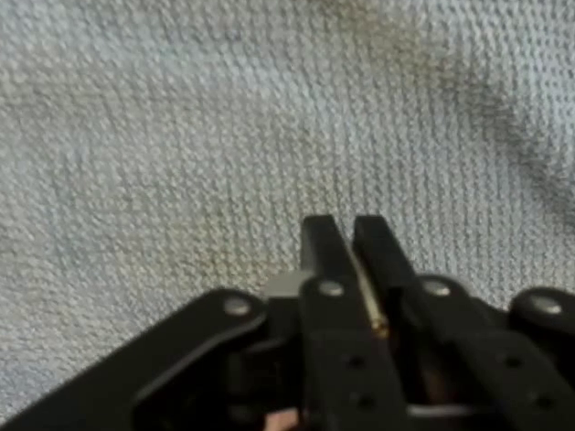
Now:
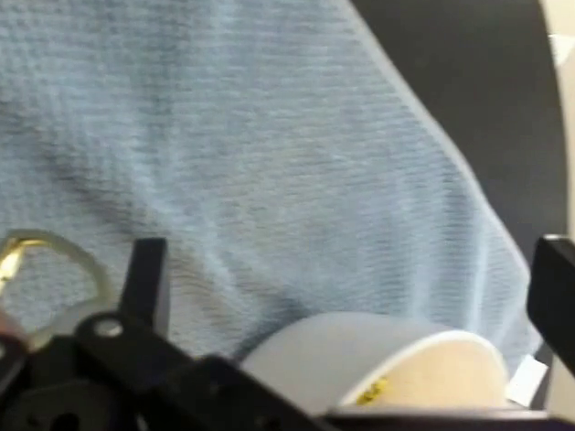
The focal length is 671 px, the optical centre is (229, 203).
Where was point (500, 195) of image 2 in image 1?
out of view
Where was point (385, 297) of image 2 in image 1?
out of view
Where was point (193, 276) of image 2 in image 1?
out of view
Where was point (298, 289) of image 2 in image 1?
out of view
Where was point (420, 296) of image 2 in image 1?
out of view
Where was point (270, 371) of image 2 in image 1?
out of view
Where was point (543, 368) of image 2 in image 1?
out of view
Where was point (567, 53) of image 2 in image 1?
out of view
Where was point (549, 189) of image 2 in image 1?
out of view
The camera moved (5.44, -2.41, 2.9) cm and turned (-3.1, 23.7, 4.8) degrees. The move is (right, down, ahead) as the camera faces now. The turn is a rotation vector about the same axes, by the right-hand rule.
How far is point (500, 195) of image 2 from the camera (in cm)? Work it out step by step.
In image 1: out of view, so can't triangulate
Depth by eye ≈ 40.3 cm
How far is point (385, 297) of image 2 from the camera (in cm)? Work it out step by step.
In image 1: out of view, so can't triangulate
Depth by eye ≈ 36.4 cm
